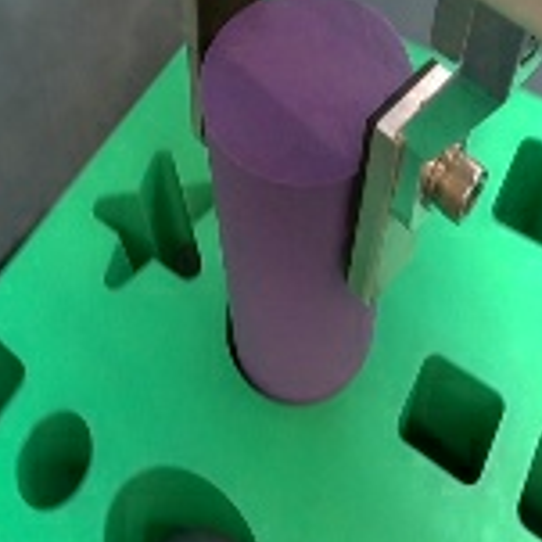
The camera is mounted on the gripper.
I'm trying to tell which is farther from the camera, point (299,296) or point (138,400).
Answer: point (138,400)
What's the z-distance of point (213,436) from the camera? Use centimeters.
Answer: 18.2 centimeters
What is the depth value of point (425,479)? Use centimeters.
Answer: 17.0 centimeters
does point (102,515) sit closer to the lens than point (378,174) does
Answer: no
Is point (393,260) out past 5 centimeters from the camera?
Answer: yes
